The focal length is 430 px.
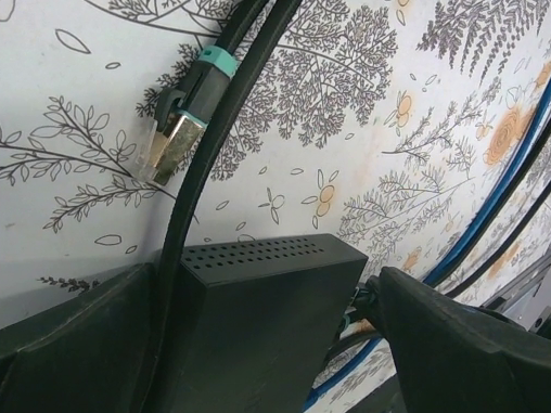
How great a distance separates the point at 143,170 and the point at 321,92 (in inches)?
3.08

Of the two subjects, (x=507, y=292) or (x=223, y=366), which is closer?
(x=223, y=366)

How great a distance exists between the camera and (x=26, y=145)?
0.11 m

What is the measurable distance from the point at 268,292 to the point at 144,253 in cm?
4.7

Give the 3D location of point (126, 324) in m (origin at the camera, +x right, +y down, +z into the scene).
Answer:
(-0.042, 0.034, 0.119)

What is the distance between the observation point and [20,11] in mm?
95

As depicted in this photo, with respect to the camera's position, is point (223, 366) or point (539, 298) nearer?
point (223, 366)

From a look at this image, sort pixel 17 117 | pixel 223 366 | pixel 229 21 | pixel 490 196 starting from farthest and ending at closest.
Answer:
pixel 490 196 → pixel 223 366 → pixel 229 21 → pixel 17 117

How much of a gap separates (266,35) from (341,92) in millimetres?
58

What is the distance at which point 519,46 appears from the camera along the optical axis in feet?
0.89

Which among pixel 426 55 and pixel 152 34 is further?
pixel 426 55

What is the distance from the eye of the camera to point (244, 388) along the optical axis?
0.18 meters

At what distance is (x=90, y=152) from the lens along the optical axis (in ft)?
0.39

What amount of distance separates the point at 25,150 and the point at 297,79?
0.09 meters

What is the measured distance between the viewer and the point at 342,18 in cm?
16.1

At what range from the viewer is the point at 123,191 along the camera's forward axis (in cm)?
13.1

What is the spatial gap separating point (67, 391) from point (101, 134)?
68 millimetres

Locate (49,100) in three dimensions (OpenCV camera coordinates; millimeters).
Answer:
(-57, -27, 106)

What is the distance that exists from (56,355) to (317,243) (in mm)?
134

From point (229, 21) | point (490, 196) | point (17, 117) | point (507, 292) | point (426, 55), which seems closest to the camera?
point (17, 117)

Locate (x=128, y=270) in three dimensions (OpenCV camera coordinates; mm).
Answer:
(-46, 20, 133)

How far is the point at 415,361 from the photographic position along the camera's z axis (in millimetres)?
112

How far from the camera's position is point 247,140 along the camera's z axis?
155 millimetres
